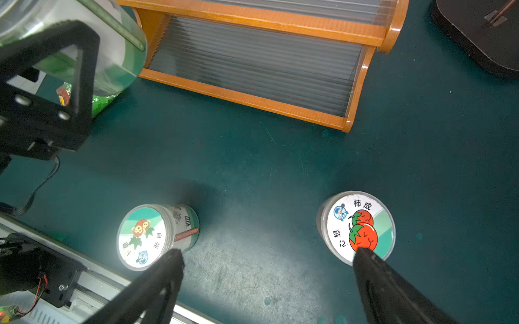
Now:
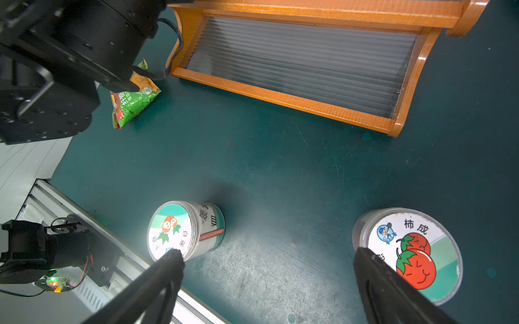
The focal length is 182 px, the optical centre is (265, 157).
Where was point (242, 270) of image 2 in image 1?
[219, 265]
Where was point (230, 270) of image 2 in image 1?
[206, 267]
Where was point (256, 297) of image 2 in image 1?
[233, 288]
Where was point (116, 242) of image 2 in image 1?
[76, 257]
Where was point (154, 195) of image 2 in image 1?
[120, 202]
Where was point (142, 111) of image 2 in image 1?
[100, 114]
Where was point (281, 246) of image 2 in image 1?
[255, 237]
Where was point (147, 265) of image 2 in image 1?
[116, 275]
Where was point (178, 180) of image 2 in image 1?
[147, 184]
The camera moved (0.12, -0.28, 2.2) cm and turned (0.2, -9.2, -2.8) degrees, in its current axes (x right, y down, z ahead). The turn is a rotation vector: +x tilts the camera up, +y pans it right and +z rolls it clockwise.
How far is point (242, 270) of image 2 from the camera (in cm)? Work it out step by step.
Same point in image 1: (219, 265)
Lens distortion: small, but non-square pixels can throw off triangulation
Depth by eye ≈ 30.5 cm
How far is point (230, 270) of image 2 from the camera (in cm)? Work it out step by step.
Same point in image 1: (206, 267)
Lens distortion: small, but non-square pixels can throw off triangulation
Depth by eye ≈ 31.1 cm
